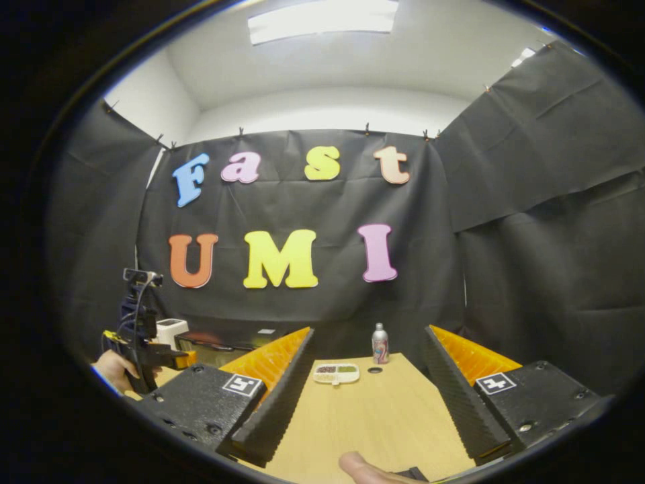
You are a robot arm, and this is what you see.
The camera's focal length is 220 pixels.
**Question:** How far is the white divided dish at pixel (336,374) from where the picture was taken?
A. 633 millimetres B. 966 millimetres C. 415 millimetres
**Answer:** A. 633 millimetres

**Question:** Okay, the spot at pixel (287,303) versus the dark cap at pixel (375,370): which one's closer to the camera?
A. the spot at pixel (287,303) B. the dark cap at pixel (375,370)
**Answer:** B. the dark cap at pixel (375,370)

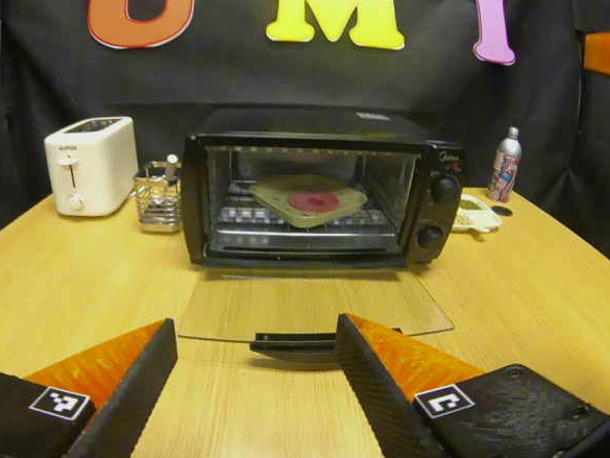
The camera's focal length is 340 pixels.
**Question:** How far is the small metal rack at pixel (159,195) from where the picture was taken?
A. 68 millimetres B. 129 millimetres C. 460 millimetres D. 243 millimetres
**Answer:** C. 460 millimetres

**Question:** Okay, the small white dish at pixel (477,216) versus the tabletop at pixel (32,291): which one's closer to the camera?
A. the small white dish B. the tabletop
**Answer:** B. the tabletop

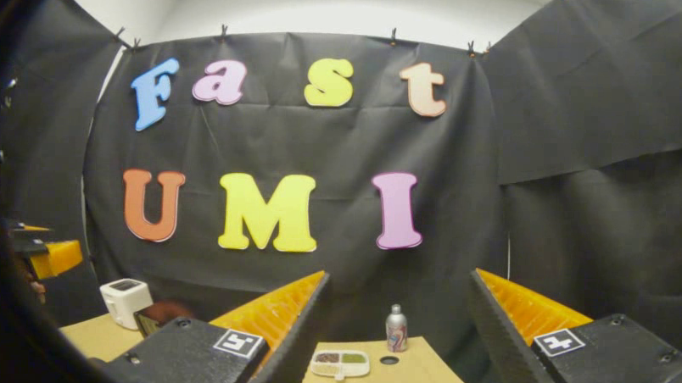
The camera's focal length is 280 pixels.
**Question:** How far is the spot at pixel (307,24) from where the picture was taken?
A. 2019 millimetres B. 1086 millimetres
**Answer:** B. 1086 millimetres

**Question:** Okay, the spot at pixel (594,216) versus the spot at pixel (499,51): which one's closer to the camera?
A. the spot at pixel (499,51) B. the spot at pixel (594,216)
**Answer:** B. the spot at pixel (594,216)

